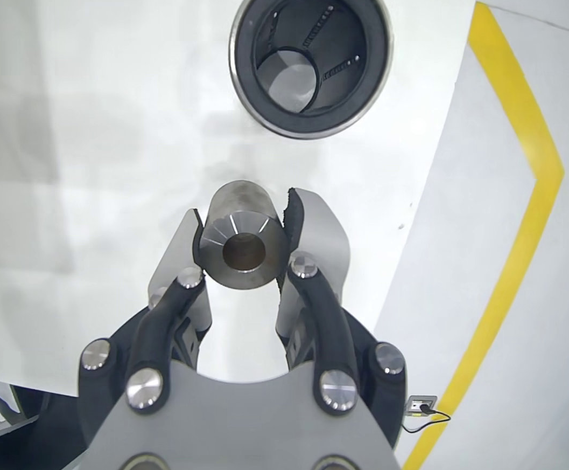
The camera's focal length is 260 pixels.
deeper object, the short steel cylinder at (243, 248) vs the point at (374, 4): short steel cylinder at (243, 248)
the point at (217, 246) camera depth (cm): 10
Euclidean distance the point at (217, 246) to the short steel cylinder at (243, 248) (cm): 1
